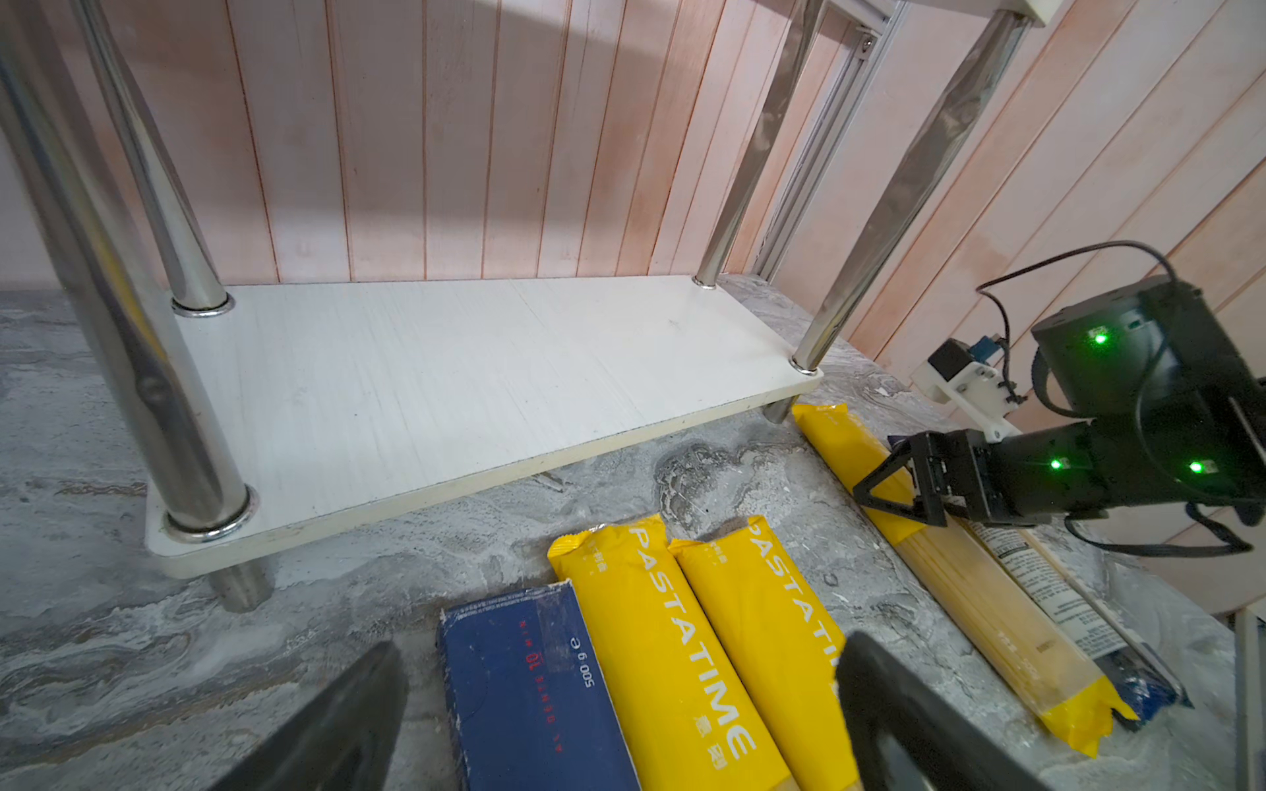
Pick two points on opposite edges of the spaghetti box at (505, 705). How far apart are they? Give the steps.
Real size ≈ 7.0 cm
Endpoints: (450, 717), (605, 684)
Size in pixels = √((605 − 450)² + (717 − 684)²) = 158 px
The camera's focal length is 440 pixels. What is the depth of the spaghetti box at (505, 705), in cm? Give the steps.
Depth = focal length × real size ÷ size in pixels = 440 × 7.0 ÷ 158 = 19.5 cm
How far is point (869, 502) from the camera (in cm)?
39.6
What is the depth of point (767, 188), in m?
0.763
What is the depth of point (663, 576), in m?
0.282
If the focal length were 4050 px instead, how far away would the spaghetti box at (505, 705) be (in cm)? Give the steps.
Depth = focal length × real size ÷ size in pixels = 4050 × 7.0 ÷ 158 = 179.4 cm
